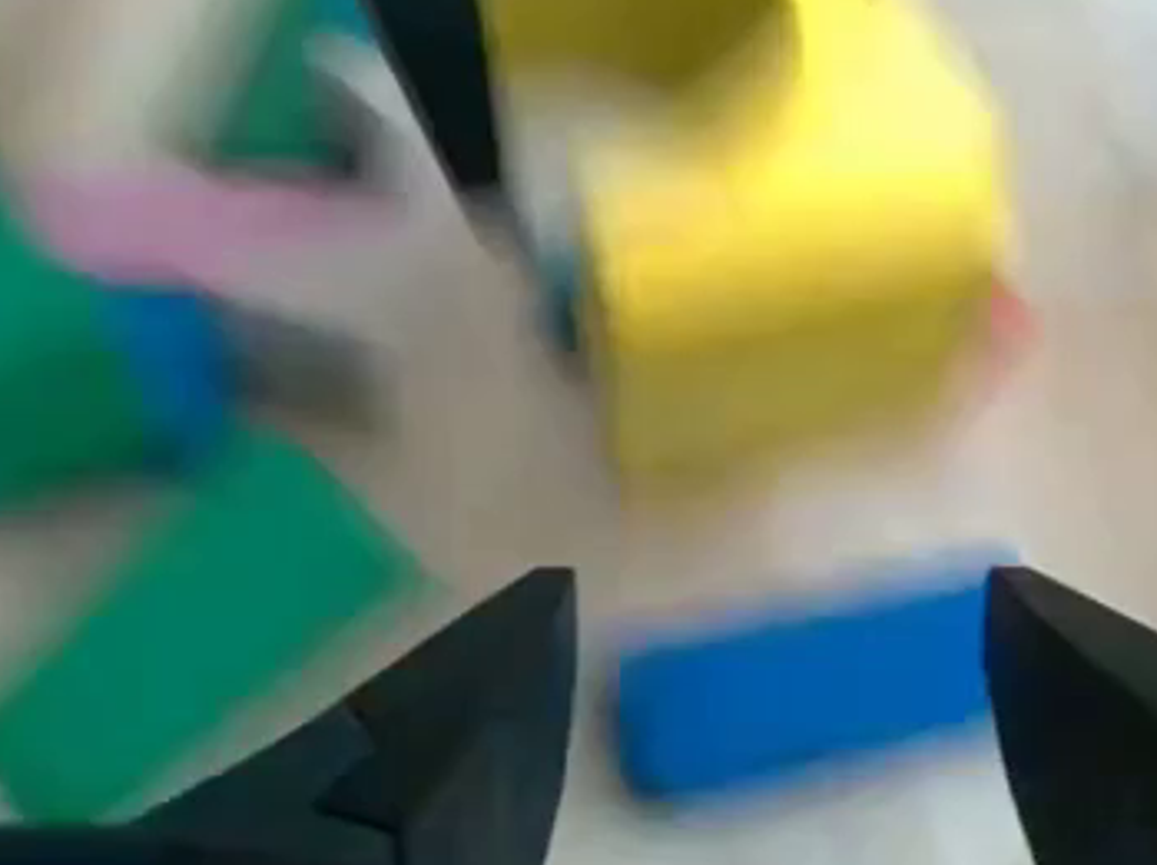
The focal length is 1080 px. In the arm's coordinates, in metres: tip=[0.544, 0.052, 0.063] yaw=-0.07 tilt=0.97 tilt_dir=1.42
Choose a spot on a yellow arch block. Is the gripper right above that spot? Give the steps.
Yellow arch block: at (793, 220)
Going straight down, the gripper lands at: (786, 600)
Error right in the picture ≈ -0.009 m
Error up in the picture ≈ 0.002 m
Picture right, in the arm's axes = (cos(yaw), sin(yaw)) = (cos(-0.07), sin(-0.07)) = (0.998, -0.070)
Picture up, in the arm's axes = (-sin(yaw), cos(yaw)) = (0.070, 0.998)
Move = error right × picture right + error up × picture up = -0.009 × (0.998, -0.070) + 0.002 × (0.070, 0.998) = (-0.009, 0.003) m
New position = tip + move = (0.544, 0.052) + (-0.009, 0.003) = (0.535, 0.055) m
Distance to move = √((-0.009)² + 0.003²) = 0.009 m
Lined up (within 0.02 m)? 0.009 < 0.02, so yes
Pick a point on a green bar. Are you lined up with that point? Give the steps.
Green bar: at (270, 561)
Going straight down, the gripper lands at: (786, 600)
Error right in the picture ≈ -0.065 m
Error up in the picture ≈ 0.023 m
Picture right, in the arm's axes = (cos(yaw), sin(yaw)) = (cos(-0.07), sin(-0.07)) = (0.998, -0.070)
Picture up, in the arm's axes = (-sin(yaw), cos(yaw)) = (0.070, 0.998)
Move = error right × picture right + error up × picture up = -0.065 × (0.998, -0.070) + 0.023 × (0.070, 0.998) = (-0.063, 0.028) m
New position = tip + move = (0.544, 0.052) + (-0.063, 0.028) = (0.481, 0.080) m
Distance to move = √((-0.063)² + 0.028²) = 0.069 m
Lined up (within 0.02 m)? 0.069 ≥ 0.02, so no
